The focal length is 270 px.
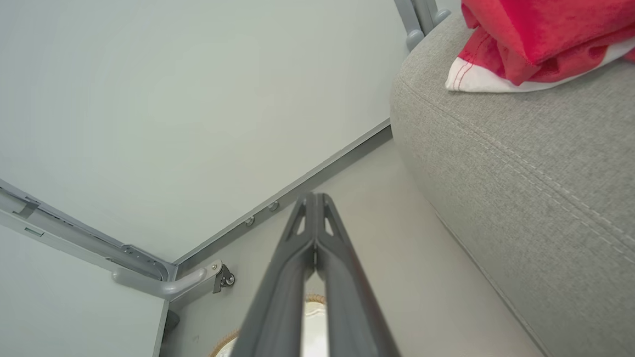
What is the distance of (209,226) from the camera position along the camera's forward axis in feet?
2.642

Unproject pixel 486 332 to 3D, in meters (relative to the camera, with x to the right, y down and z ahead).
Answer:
(0.254, 0.232, 0.406)

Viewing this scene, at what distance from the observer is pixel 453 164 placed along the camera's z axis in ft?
0.858

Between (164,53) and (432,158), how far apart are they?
526 millimetres

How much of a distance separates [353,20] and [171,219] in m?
0.698

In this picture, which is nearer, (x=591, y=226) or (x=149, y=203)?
(x=591, y=226)

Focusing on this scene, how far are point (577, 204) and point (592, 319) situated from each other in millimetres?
72

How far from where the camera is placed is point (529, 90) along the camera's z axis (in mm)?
205

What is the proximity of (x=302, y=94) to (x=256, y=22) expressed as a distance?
0.574 feet

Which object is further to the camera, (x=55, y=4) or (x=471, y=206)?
(x=55, y=4)

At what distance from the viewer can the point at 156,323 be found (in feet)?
2.292

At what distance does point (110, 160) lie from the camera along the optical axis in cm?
61.2

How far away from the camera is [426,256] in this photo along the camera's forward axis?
52.3cm

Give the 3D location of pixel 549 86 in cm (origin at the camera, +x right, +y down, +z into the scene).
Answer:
(16.6, -6.6, 19.3)

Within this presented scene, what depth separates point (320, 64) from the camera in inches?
23.29

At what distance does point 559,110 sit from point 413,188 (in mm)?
456

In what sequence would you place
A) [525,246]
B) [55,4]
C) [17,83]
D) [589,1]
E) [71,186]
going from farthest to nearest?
[71,186] → [17,83] → [55,4] → [525,246] → [589,1]

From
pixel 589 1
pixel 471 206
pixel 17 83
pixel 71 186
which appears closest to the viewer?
pixel 589 1

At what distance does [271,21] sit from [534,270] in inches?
21.86

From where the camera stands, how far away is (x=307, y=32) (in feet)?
1.795

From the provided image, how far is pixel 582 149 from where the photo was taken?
6.54 inches

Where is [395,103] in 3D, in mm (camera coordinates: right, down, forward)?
(105, -100, 364)
